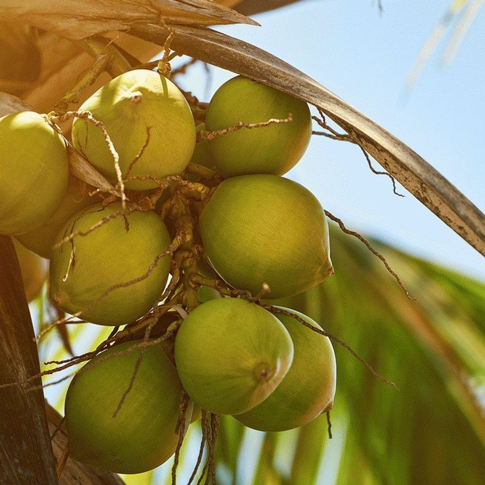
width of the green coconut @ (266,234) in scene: 18 cm
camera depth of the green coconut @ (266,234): 150 cm
